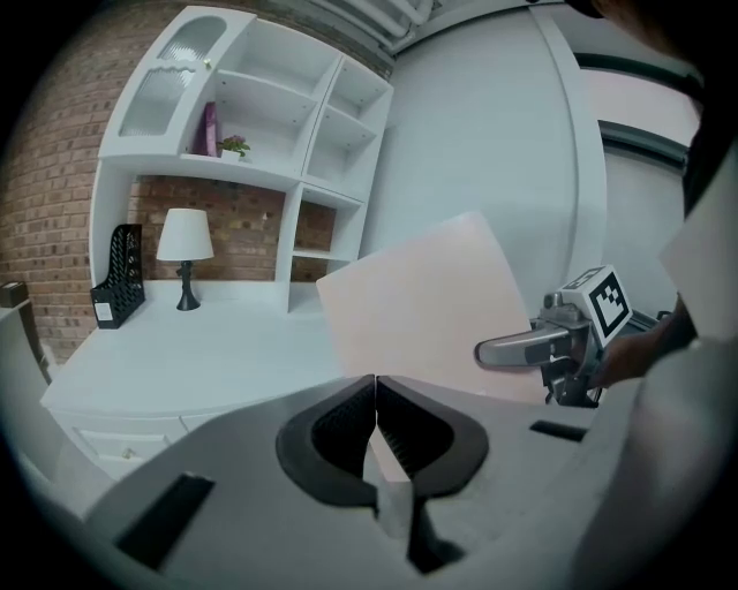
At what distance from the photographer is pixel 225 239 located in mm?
638

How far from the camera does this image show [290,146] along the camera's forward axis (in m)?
0.61

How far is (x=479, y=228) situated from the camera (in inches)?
7.00

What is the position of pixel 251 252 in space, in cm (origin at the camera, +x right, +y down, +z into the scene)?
(-57.6, -19.7, 73.7)

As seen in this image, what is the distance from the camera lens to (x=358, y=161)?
719 mm

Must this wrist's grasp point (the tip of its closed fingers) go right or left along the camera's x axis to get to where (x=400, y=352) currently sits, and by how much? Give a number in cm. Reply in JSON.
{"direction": "right", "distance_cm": 2.7}

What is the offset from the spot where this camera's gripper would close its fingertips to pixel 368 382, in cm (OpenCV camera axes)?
(-0.9, 0.2, -0.9)

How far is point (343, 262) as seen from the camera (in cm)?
80.0

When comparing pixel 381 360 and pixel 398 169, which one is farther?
pixel 398 169

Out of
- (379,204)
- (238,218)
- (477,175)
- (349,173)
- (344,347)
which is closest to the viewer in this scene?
(344,347)

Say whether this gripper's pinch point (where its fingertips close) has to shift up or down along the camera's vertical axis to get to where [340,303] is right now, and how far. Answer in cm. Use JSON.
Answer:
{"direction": "up", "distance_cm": 4.0}

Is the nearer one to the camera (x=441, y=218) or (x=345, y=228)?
(x=441, y=218)

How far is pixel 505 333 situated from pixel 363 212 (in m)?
0.70

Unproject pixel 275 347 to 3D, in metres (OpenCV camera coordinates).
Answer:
(-0.272, 0.154, 0.445)

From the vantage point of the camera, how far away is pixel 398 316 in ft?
0.65

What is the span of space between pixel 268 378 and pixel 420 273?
38.7 centimetres

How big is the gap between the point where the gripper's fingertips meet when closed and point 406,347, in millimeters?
89

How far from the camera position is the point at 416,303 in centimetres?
19.2

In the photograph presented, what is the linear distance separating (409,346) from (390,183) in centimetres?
90.7

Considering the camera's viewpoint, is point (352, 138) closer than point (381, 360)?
No

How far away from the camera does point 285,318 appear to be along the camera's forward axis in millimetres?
622

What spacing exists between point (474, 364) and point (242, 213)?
3.161 ft

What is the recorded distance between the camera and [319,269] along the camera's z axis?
3.176 feet

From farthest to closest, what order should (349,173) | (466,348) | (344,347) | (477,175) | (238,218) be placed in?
(349,173), (238,218), (477,175), (344,347), (466,348)

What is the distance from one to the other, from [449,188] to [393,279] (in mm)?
652

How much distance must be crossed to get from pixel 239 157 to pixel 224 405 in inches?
30.05

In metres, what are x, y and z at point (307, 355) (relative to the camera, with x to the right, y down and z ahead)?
(-0.177, 0.174, 0.454)
